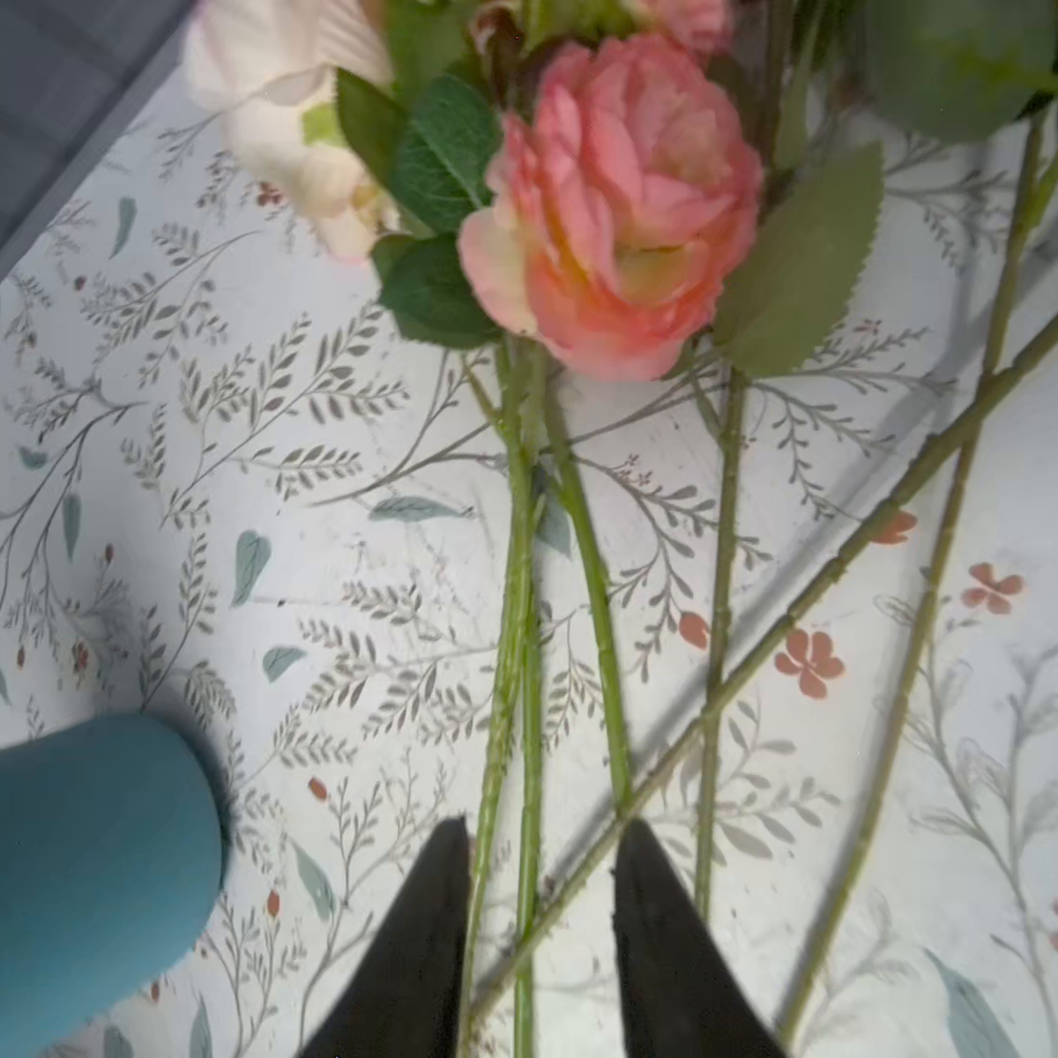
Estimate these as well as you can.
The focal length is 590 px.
Operator: How wide is the peach rose near x=611, y=236 where the fingers would close on it?
Robot: Approx. 2.3 inches.
Operator: What's the range from the camera to the peach rose near x=611, y=236?
Robot: Approx. 5.0 inches.
Operator: Work out how far the green stem near x=576, y=501 is from the camera's viewpoint.
Robot: Approx. 7.2 inches.
